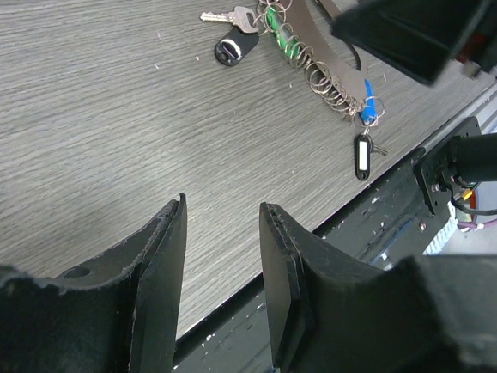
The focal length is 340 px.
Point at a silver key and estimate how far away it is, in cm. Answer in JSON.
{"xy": [238, 18], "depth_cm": 27.6}
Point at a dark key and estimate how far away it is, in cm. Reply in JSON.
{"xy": [233, 48], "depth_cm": 26.7}
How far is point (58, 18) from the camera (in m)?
0.200
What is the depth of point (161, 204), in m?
0.226
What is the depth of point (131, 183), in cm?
21.6
